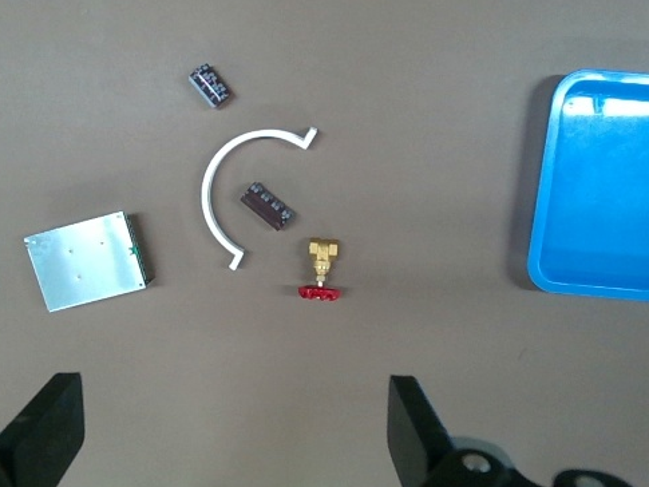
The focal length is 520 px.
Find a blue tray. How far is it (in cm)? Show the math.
Pixel: (613, 216)
Edges: (608, 296), (626, 73)
Size in pixels = √((626 - 608)² + (296 - 73)²) = 224 px
Real size ≈ 26.1 cm
Depth = focal length × real size / size in pixels = 520 × 26.1 / 224 = 60.6 cm
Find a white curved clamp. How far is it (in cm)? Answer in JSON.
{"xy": [297, 141], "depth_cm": 61.6}
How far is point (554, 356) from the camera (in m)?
0.66
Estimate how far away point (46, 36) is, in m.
0.63
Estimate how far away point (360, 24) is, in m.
0.62
